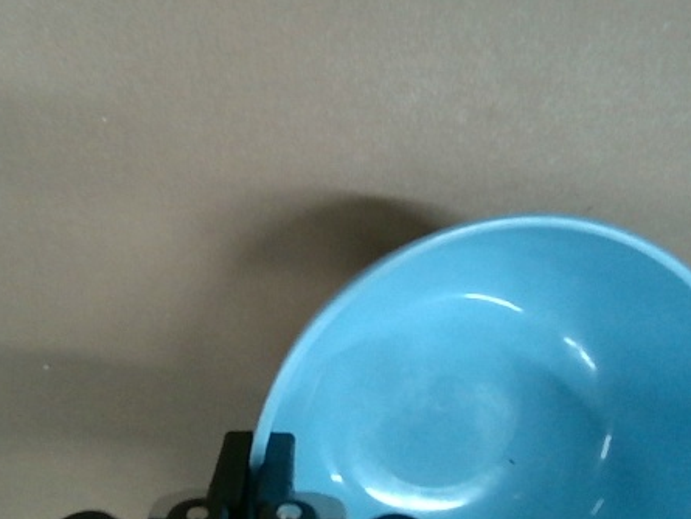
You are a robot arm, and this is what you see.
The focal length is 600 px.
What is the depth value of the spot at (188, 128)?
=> 17.2 centimetres.
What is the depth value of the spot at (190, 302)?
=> 18.3 centimetres.
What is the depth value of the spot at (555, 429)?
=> 19.0 centimetres.
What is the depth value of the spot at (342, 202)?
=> 18.6 centimetres.
